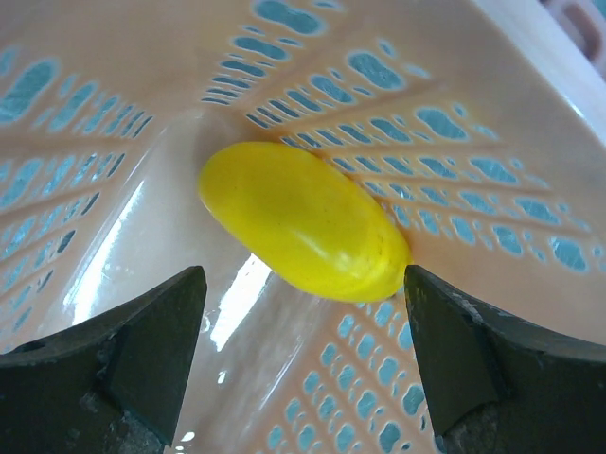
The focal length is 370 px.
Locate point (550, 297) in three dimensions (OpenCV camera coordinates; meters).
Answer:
(0.089, 0.026, 0.135)

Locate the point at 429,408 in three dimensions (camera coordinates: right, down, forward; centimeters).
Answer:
(3.9, 5.9, 11.8)

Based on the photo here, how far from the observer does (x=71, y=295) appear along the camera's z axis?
199 mm

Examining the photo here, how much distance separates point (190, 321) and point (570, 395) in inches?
4.33

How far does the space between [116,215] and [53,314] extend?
6.5 centimetres

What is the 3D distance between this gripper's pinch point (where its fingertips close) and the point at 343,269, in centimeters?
3.5

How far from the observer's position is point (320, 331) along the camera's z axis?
250 mm

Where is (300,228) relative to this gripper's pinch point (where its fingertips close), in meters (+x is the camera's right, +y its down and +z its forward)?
(-0.001, -0.018, 0.020)

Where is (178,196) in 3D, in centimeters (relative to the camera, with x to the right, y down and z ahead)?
(-7.3, -1.7, 20.7)

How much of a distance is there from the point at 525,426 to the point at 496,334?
1.8 centimetres

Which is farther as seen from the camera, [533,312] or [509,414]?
[533,312]

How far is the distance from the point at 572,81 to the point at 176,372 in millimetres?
129

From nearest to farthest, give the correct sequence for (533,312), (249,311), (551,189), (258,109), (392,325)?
(551,189) → (533,312) → (258,109) → (392,325) → (249,311)

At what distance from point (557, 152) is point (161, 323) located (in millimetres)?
114

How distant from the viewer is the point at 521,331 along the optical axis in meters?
0.081

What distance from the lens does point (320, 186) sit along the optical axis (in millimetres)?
174

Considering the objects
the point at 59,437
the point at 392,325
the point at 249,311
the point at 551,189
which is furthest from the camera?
the point at 249,311

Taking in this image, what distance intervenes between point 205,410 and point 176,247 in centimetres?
11.9

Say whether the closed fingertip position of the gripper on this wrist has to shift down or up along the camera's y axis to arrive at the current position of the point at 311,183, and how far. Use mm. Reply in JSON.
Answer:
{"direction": "up", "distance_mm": 39}

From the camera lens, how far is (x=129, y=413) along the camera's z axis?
85 millimetres

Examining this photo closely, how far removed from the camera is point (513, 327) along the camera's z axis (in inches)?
3.32

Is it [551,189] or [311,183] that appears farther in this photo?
[311,183]

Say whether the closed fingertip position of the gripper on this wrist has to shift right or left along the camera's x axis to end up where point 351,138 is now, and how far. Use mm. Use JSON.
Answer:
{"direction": "right", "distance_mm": 20}

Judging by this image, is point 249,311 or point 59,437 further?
point 249,311

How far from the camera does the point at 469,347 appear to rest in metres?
0.089

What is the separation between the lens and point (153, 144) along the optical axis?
7.76 inches

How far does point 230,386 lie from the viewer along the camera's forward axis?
252mm
